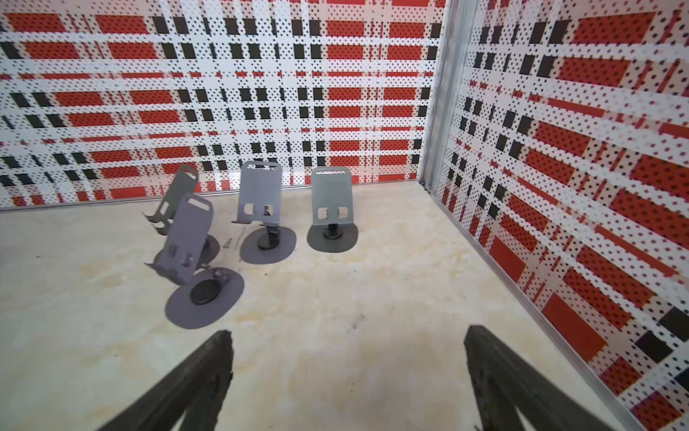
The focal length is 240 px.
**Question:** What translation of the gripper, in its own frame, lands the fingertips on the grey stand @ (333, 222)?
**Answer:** 0.018 m left, then 0.081 m down, then 0.240 m forward

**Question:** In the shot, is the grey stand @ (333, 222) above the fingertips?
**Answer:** yep

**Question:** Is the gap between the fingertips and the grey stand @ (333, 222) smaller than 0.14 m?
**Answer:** nope

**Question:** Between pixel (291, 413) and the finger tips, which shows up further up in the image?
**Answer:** the finger tips

